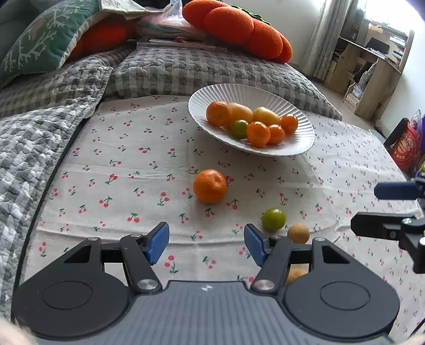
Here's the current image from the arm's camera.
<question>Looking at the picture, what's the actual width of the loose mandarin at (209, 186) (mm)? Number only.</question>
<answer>37</answer>
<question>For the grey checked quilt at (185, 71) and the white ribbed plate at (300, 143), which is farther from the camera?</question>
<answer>grey checked quilt</answer>
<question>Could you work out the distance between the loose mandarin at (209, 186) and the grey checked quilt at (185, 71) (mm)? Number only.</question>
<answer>280</answer>
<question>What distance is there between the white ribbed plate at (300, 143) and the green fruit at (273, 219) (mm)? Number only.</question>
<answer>143</answer>
